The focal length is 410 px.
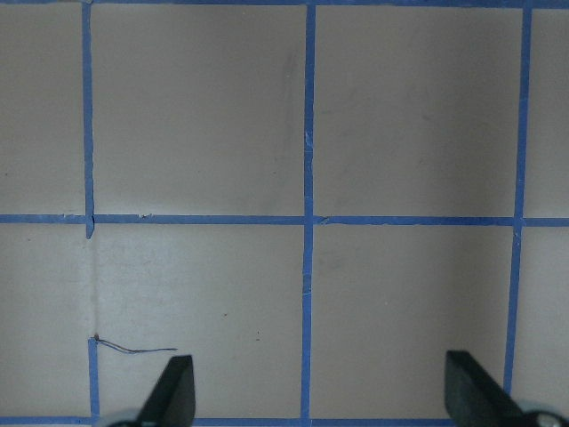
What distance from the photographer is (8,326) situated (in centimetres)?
47.8

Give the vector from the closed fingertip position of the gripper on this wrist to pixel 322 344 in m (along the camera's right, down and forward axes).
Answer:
(0.031, 0.095, 0.326)

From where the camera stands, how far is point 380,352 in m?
0.488

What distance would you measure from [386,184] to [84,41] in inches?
14.42

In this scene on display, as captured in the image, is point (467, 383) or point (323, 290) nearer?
point (467, 383)

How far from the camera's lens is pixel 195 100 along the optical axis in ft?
1.489

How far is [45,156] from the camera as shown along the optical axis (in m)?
0.459

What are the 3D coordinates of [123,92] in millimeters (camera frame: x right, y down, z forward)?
(-178, -134, 452)

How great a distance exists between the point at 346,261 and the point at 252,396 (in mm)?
196

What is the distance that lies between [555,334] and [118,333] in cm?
51.5

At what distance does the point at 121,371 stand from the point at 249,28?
1.373 ft

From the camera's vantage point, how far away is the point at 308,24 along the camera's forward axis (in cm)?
44.6

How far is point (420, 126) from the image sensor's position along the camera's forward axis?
0.460 metres

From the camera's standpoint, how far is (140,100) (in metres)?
0.453

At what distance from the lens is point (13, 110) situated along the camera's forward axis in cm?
45.3

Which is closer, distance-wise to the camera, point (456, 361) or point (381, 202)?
point (456, 361)

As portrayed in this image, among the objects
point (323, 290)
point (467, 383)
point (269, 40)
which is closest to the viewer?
point (467, 383)

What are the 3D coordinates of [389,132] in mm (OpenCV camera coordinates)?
(116, -91, 460)

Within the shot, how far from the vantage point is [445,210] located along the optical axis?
0.470m

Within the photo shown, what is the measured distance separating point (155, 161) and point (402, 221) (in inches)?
11.30

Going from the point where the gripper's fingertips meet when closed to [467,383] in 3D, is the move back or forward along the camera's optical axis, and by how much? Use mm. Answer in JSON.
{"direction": "back", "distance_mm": 34}

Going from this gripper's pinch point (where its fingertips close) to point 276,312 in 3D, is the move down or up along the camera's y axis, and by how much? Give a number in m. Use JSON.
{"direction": "down", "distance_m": 0.056}

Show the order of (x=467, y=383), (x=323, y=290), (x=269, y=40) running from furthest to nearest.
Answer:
1. (x=323, y=290)
2. (x=269, y=40)
3. (x=467, y=383)

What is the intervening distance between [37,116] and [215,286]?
0.272 meters

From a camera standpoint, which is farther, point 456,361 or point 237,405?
point 237,405

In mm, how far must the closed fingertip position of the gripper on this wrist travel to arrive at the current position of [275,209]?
315

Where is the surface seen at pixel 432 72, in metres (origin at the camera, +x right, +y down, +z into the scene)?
(0.161, -0.156, 0.453)
